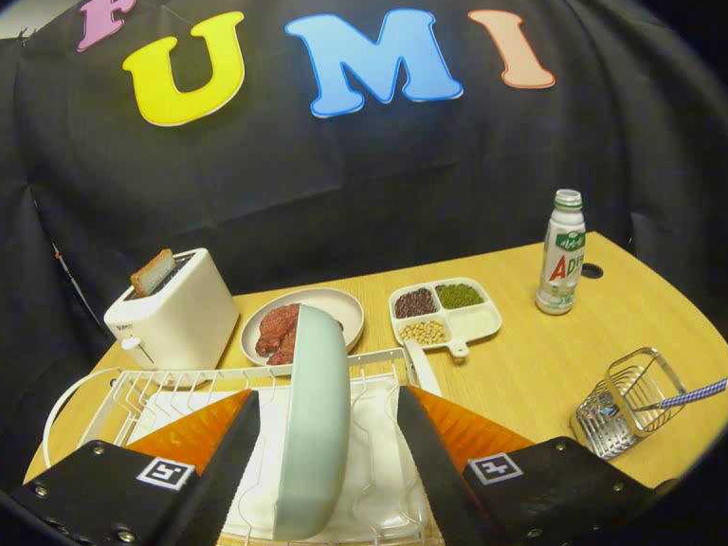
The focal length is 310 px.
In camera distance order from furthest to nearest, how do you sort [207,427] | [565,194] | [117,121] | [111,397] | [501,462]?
[117,121]
[565,194]
[111,397]
[207,427]
[501,462]

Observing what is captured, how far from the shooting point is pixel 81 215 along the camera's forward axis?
1.789 ft

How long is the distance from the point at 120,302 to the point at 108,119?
0.562 meters

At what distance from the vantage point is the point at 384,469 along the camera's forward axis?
235mm

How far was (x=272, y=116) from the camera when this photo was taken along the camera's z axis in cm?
55.2

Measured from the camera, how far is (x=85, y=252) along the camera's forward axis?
591 mm

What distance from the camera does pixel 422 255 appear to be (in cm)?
73.9

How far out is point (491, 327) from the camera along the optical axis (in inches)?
15.39

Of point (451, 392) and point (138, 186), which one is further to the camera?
point (138, 186)

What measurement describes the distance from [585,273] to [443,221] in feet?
1.170

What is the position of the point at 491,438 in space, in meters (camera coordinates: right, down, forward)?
(0.048, 0.067, 0.090)

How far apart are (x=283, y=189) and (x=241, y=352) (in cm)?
39.5

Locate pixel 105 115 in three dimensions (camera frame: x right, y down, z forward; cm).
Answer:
(-60.8, -44.6, 45.1)

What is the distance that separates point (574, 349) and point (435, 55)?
0.716m

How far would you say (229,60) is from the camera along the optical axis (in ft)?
1.548

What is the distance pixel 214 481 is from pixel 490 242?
0.788m

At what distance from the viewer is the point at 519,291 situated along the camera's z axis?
0.464 m

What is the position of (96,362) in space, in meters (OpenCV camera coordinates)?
(-0.821, 0.328, 0.657)

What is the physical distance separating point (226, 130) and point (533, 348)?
71.2 cm

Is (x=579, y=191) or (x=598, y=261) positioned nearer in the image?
(x=598, y=261)

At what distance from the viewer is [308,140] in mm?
587

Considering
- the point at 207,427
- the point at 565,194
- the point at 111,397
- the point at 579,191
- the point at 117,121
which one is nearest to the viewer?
the point at 207,427

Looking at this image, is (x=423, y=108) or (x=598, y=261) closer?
(x=598, y=261)
